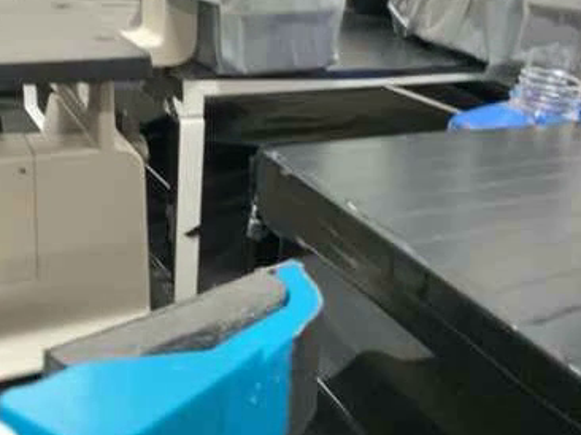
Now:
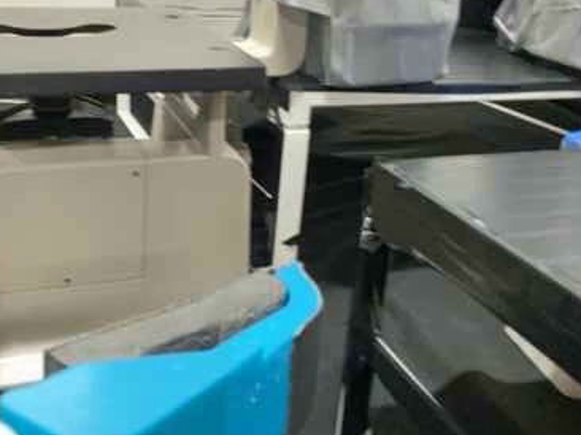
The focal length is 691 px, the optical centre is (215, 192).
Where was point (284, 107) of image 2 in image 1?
[178, 96]
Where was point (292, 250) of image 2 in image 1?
[194, 241]
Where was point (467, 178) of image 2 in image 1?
[346, 163]
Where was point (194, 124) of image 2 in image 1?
[85, 117]
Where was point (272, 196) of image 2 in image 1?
[171, 187]
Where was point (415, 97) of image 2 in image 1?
[308, 84]
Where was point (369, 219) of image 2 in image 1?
[255, 207]
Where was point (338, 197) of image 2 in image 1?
[248, 186]
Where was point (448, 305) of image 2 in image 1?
[350, 288]
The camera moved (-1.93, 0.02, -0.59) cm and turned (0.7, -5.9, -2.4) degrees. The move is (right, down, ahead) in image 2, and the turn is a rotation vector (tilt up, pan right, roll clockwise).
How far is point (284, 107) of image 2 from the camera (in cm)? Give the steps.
Match in image 1: (178, 96)
Lens distortion: small
Corrected for the turn = (178, 96) rotated by (-0.7, 5.9, 2.4) degrees = (253, 105)
Parallax in x = 253 - 284 = -31 px
Pixels from centre = 253 - 215 = 38 px
Depth = (focal length · move right - pixels from centre · move ahead) / parallax = (691 · (-1.93) - 38 · (-0.59)) / (-31) = (-1333.63 - (-22.42)) / (-31) = -1311.21 / (-31) = 42.3 cm
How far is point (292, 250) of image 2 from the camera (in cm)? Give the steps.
Match in image 1: (194, 241)
Lens distortion: small
Corrected for the turn = (194, 241) rotated by (-0.7, 5.9, 2.4) degrees = (263, 250)
Parallax in x = 263 - 292 = -29 px
Pixels from centre = 263 - 215 = 48 px
Depth = (focal length · move right - pixels from centre · move ahead) / parallax = (691 · (-1.93) - 48 · (-0.59)) / (-29) = (-1333.63 - (-28.32)) / (-29) = -1305.31 / (-29) = 45.0 cm
